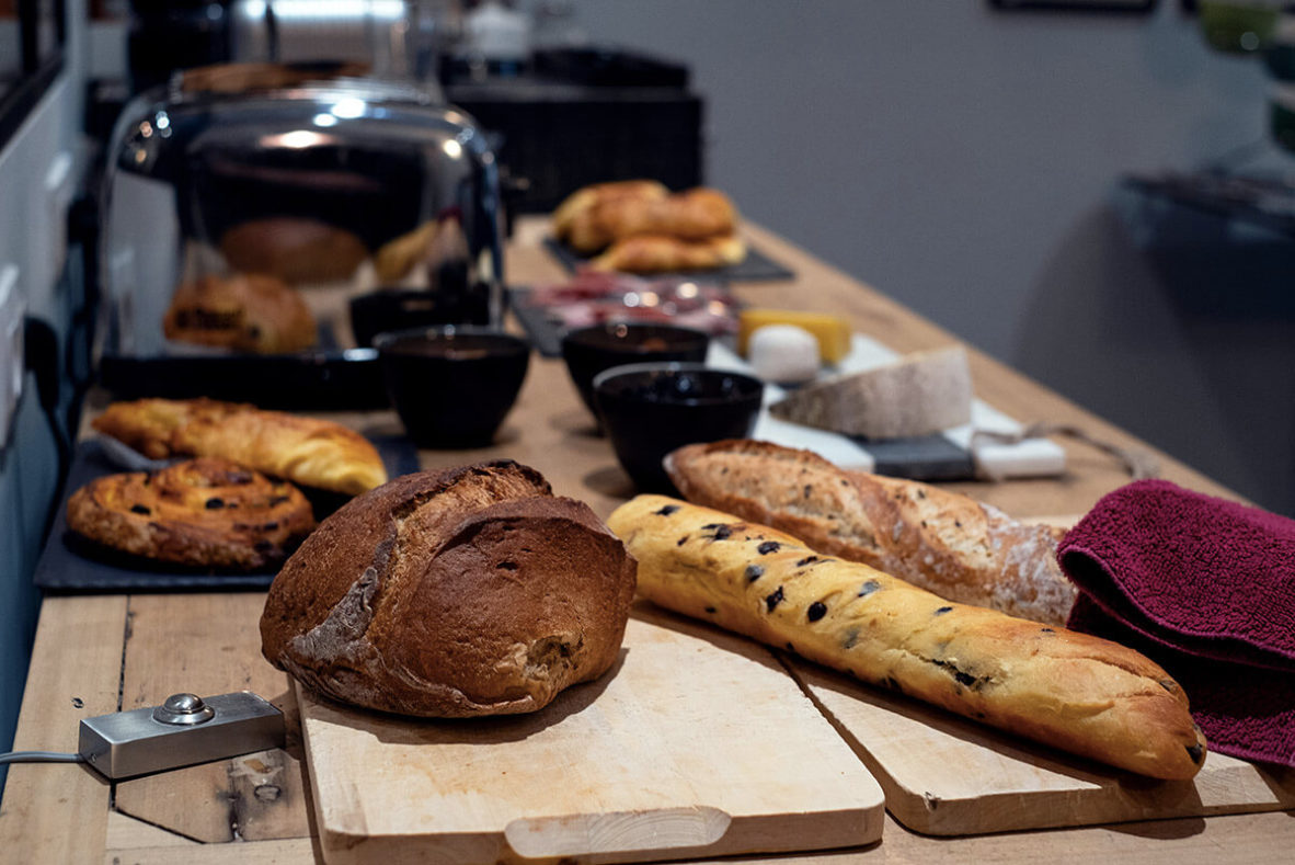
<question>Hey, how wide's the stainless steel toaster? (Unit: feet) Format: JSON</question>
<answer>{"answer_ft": 1.0}</answer>
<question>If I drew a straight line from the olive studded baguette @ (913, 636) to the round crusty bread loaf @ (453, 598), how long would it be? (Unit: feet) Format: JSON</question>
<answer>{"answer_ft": 0.8}</answer>
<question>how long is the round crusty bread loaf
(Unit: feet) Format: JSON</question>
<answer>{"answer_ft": 0.6}</answer>
